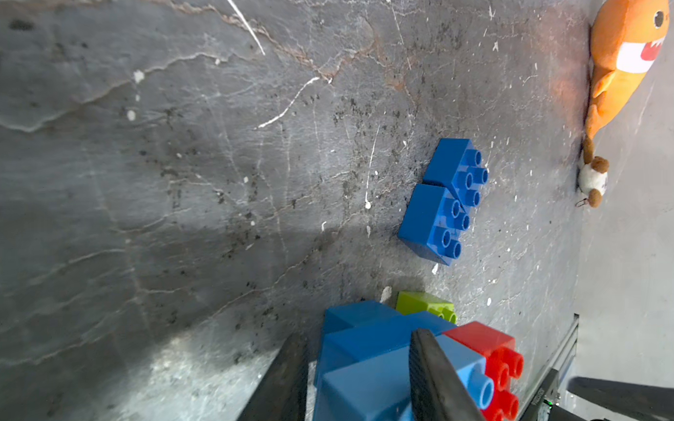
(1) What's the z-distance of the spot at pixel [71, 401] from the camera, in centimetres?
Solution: 9.1cm
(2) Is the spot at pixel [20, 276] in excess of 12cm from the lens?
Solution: no
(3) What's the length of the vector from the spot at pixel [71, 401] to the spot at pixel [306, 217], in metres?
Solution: 0.079m
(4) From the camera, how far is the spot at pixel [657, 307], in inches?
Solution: 22.7in
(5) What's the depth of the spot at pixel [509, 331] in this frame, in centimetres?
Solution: 34.1cm
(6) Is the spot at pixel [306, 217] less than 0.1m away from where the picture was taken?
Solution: no
